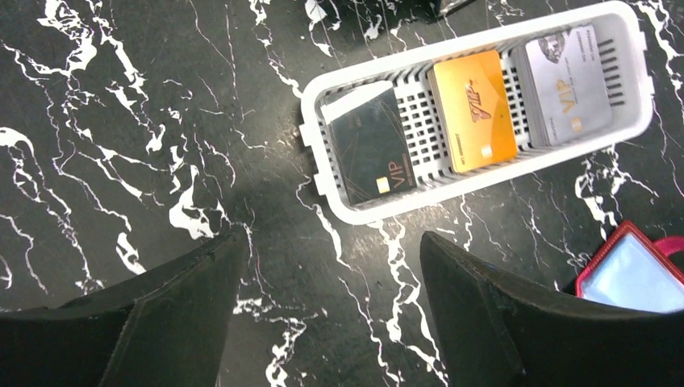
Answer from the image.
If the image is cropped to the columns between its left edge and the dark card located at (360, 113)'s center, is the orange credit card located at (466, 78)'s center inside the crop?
no
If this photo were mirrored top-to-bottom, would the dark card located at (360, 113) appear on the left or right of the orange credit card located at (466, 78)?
left
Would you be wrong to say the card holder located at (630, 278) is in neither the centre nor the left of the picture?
no
